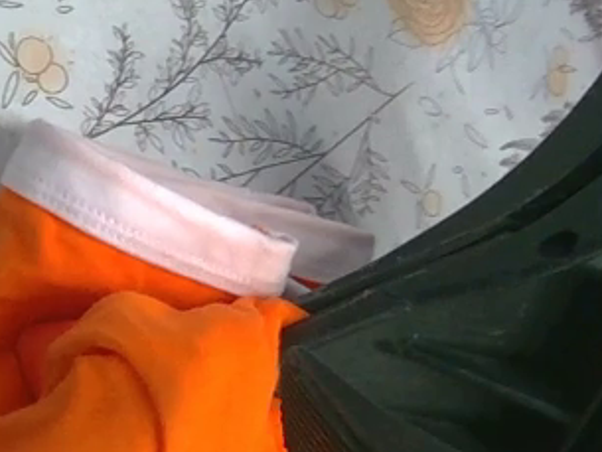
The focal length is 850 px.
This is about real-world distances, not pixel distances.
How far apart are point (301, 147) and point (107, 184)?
0.094 meters

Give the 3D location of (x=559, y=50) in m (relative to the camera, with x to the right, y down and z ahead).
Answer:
(0.099, -0.069, 0.359)

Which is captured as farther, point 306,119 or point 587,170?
point 306,119

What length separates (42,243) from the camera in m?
0.181

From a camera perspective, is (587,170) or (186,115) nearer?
(587,170)

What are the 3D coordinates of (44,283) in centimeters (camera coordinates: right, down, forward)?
(-5.7, 1.3, 18.1)

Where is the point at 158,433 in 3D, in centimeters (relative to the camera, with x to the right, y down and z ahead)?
(-2.9, 4.2, 16.9)

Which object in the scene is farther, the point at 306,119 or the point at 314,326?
the point at 306,119

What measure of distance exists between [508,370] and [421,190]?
10.0 centimetres

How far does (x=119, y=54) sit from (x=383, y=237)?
10.9cm

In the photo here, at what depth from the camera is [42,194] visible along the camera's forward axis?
0.182 meters

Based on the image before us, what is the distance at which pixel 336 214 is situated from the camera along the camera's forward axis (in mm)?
275

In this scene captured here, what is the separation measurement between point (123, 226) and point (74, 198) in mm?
13

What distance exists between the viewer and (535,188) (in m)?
0.212

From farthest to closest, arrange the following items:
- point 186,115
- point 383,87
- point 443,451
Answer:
point 383,87 > point 186,115 > point 443,451

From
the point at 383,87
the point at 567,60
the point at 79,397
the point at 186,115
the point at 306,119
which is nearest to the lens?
the point at 79,397

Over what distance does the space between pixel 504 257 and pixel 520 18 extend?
170mm

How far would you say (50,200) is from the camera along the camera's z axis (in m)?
0.182

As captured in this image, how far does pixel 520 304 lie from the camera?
20.5cm

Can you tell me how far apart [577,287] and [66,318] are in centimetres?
11.5

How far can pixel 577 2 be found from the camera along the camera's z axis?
0.370 metres

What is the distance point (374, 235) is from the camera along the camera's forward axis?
27.7 cm

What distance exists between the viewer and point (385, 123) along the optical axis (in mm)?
293
